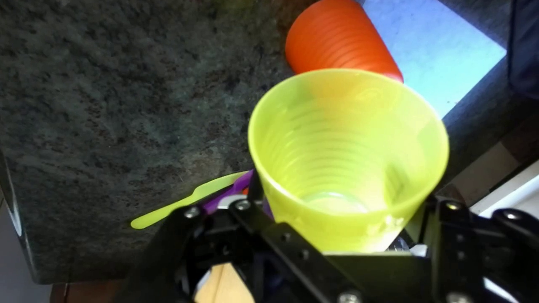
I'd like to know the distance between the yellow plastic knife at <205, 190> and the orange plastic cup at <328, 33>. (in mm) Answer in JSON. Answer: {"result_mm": 249}
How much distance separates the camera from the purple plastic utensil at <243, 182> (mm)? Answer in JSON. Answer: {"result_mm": 397}
